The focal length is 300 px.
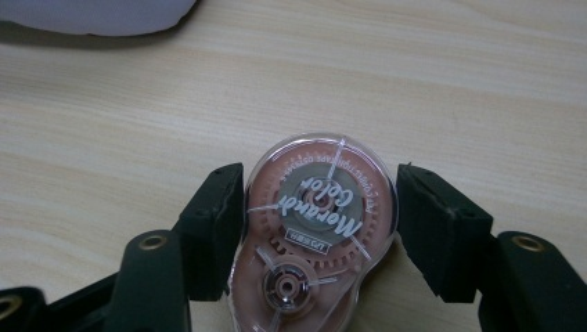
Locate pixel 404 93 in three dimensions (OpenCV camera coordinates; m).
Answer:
(0.053, -0.034, 0.142)

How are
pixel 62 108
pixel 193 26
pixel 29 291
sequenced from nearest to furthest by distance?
pixel 29 291 → pixel 62 108 → pixel 193 26

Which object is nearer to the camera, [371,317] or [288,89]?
[371,317]

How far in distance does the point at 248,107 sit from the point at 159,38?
0.075 m

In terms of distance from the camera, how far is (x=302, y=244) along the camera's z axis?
0.085m

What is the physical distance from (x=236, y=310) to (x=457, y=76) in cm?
14.2

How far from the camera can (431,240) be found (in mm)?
75

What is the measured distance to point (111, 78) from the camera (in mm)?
156

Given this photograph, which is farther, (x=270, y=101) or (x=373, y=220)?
(x=270, y=101)

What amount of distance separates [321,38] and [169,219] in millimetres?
119

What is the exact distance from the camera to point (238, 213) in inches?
3.39

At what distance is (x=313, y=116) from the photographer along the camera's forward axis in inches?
5.45

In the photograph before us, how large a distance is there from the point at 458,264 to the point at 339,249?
1.16 inches

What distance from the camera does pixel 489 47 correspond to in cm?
15.4

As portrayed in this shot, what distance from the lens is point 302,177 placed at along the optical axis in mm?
92

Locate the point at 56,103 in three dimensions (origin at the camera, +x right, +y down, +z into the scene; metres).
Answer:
(-0.119, -0.032, 0.150)

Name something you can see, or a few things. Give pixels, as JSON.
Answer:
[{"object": "clear pink correction tape dispenser", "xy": [314, 228]}]

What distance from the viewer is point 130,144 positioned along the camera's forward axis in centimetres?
13.6
